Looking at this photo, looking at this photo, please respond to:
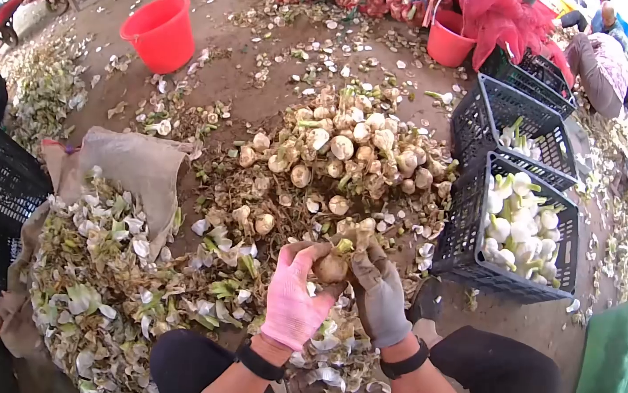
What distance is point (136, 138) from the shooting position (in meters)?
0.75

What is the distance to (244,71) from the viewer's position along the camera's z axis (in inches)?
37.80

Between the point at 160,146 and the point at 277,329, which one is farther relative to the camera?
the point at 160,146

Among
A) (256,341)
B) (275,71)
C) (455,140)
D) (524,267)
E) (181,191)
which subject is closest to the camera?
(256,341)

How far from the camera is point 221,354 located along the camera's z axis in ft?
1.02

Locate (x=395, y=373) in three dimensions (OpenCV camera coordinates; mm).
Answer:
(106, 232, 288)

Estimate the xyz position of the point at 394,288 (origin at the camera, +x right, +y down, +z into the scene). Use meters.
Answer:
(0.100, 0.115, 0.314)

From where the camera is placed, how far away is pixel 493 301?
2.236ft

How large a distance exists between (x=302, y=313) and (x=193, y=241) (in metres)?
0.55

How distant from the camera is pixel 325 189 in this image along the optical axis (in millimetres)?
769

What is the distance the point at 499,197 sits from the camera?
1.828 feet

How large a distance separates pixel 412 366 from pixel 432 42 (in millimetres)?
1206

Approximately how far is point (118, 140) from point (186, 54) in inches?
18.18

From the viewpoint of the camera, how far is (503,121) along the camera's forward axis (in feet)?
2.76

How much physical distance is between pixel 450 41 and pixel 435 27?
3.31 inches

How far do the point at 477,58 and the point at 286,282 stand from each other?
1.12m

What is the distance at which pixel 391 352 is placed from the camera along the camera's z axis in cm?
29.9

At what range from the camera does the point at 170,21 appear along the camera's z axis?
0.72 m

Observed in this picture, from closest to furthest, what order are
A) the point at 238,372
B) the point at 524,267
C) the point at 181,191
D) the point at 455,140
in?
the point at 238,372
the point at 524,267
the point at 181,191
the point at 455,140

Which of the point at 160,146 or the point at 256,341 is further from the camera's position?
the point at 160,146

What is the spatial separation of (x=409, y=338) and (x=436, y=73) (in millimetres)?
1082

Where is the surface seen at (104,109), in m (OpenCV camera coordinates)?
(-0.920, -0.369, 0.884)

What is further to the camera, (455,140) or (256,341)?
(455,140)
